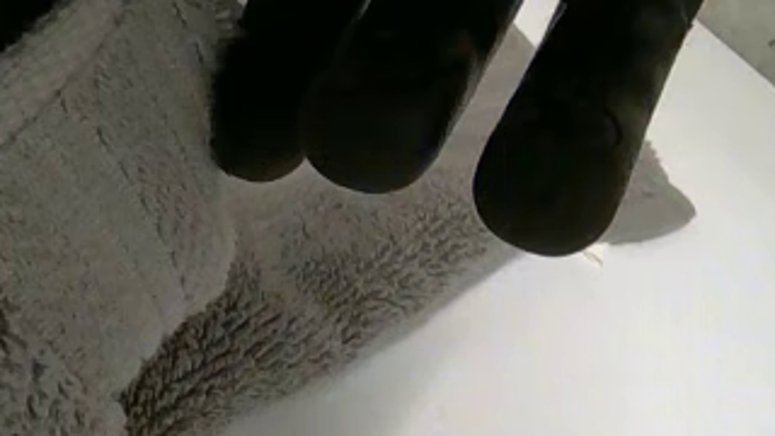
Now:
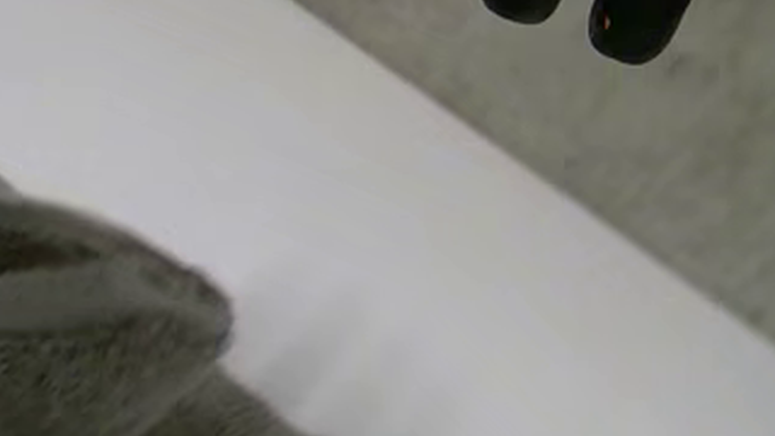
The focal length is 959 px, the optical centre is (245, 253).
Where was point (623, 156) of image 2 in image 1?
out of view
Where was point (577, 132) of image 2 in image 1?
out of view
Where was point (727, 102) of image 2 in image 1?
out of view
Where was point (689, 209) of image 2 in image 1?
out of view
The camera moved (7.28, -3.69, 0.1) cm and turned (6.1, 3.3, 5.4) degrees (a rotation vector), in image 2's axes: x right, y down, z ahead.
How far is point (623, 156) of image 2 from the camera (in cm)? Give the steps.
In image 1: out of view, so can't triangulate
Depth ≈ 59.8 cm
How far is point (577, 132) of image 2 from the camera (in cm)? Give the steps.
In image 1: out of view, so can't triangulate
Depth ≈ 60.6 cm
